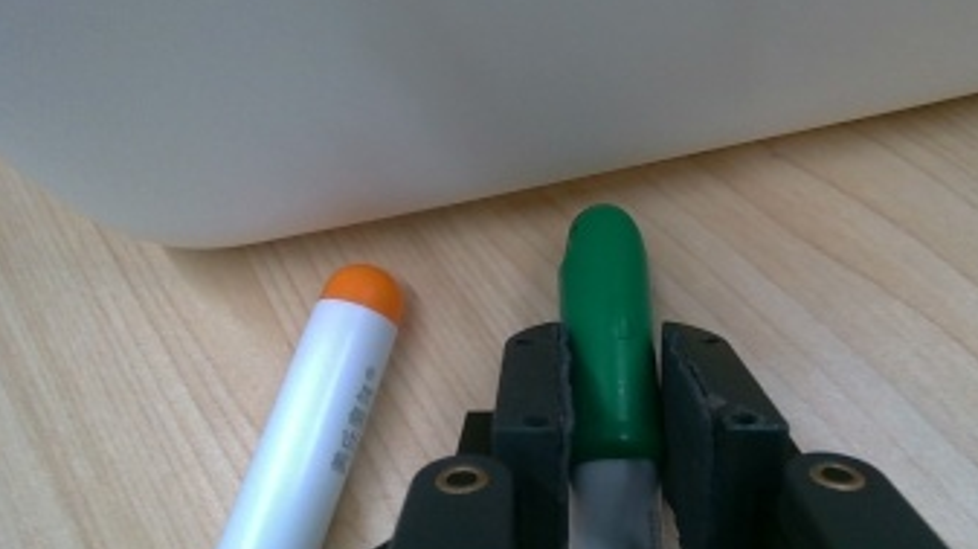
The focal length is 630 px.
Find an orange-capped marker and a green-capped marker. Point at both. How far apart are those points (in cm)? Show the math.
Orange-capped marker: at (277, 530), depth ≈ 9.4 cm
Green-capped marker: at (605, 271), depth ≈ 9.7 cm
Gap across the image ≈ 6.3 cm
Depth gap = 9.7 - 9.4 = 0.3 cm
Distance = √(gap across the image² + depth gap²) = √(6.3² + 0.3²) = 6.3 cm
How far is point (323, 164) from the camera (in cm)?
10.1
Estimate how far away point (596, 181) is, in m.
0.133
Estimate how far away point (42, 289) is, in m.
0.126
